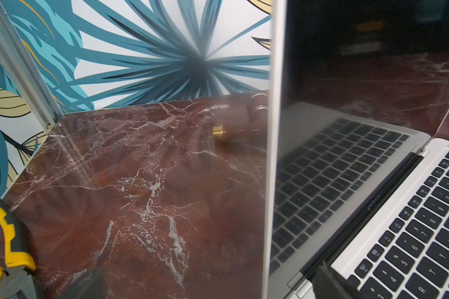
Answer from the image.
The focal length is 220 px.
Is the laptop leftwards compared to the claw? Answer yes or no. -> no
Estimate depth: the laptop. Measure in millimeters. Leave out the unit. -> 215
